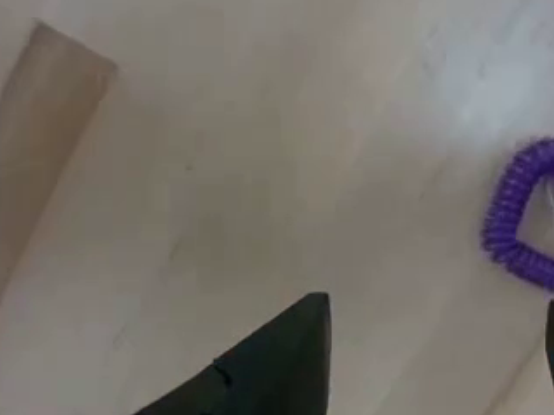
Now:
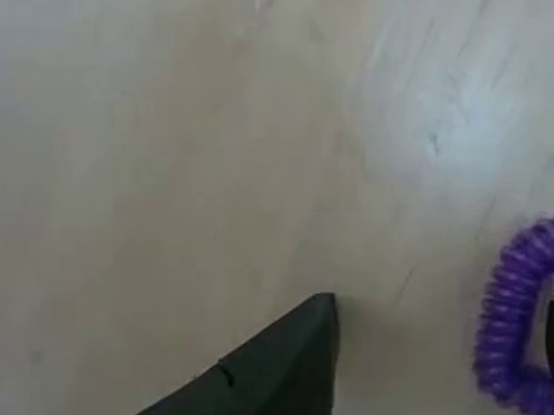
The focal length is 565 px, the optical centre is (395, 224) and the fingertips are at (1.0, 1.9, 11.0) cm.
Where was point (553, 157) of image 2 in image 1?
out of view
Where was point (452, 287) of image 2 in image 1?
[474, 176]
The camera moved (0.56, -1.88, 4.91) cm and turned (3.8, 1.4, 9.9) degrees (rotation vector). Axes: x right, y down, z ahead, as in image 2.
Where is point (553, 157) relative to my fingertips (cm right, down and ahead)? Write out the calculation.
Match in image 1: out of view, so can't triangulate
Depth by eye ≈ 11.0 cm
Right of the camera = (x − centre x) × depth ÷ focal length = (553 − 395) × 11.0 ÷ 565 = 3.1 cm
Down from the camera = (y − centre y) × depth ÷ focal length = (157 − 224) × 11.0 ÷ 565 = -1.3 cm
From the fingertips = (right, down, depth) − fingertips = (3.1, -1.3, 11.0) − (1.0, 1.9, 11.0) = (2.1, -3.2, 0.0) cm
If I closed now, would that point be between the fingertips? no
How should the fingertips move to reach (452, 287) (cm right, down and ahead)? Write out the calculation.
Match in image 1: (474, 176)
Lens distortion: small
Corrected for the turn = (474, 176) rotated by (-3.8, -1.4, -9.9) degrees = (454, 202)
Shift in y = 202 − 287 = -85 px
Pixels from centre = 202 − 224 = -22 px
Depth = (focal length × move down − pixels from centre × move ahead) ÷ shift = (565 × (-1.88) − (-22) × 4.91) ÷ (-85) = (-1062.2 − (-108.02)) ÷ (-85) = -954.18 ÷ (-85) = 11.2 cm
Right of the camera = (x − centre x) × depth ÷ focal length = (452 − 395) × 11.2 ÷ 565 = 1.1 cm
Down from the camera = (y − centre y) × depth ÷ focal length = (287 − 224) × 11.2 ÷ 565 = 1.2 cm
From the fingertips = (right, down, depth) − fingertips = (1.1, 1.2, 11.2) − (1.0, 1.9, 11.0) = (0.1, -0.7, 0.2) cm
If I closed now, would that point be between the fingertips? yes
